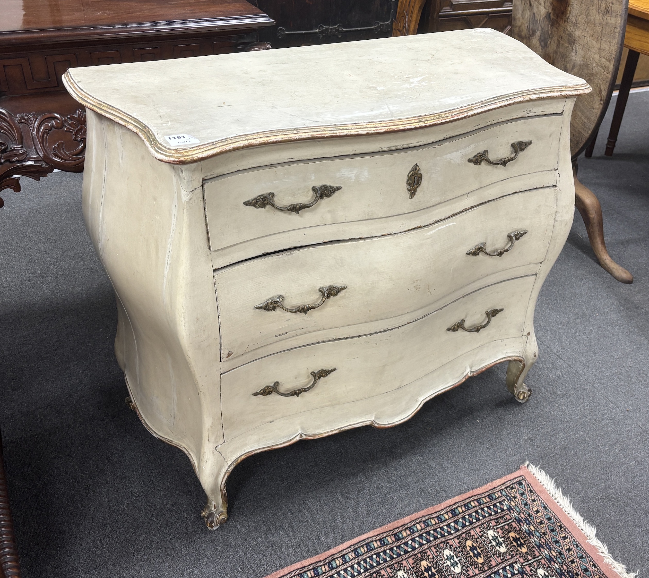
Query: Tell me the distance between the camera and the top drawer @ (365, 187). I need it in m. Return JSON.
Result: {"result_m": 1.66}
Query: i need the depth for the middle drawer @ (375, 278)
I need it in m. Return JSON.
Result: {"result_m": 1.75}
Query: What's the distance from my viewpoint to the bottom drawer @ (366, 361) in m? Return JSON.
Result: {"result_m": 1.89}
